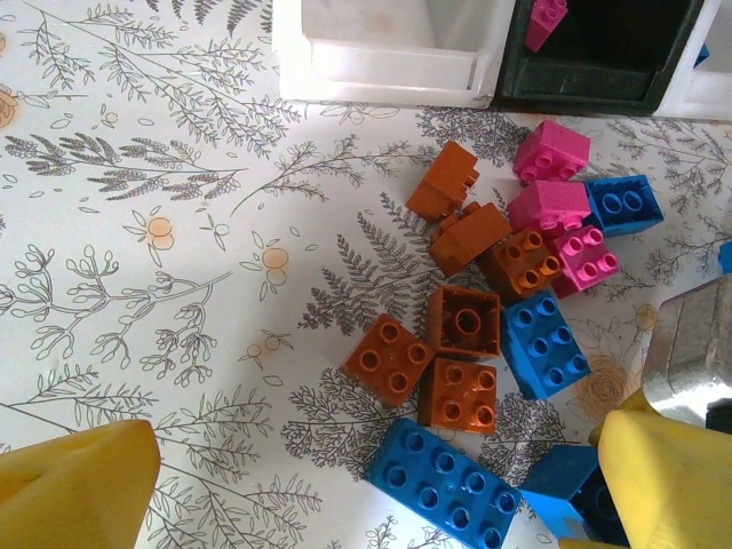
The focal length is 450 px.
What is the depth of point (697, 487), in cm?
6.7
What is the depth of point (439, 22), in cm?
29.3
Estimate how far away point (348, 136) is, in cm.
26.1
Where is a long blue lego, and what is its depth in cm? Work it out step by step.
Pixel: (447, 492)
Edges: (381, 444), (508, 529)
Apparent size = √((508 - 381)² + (529 - 444)²) = 153 px
Real size ≈ 6.5 cm
Distance from the camera = focal length · real size / apparent size = 450 · 6.5 / 153 = 19.1 cm
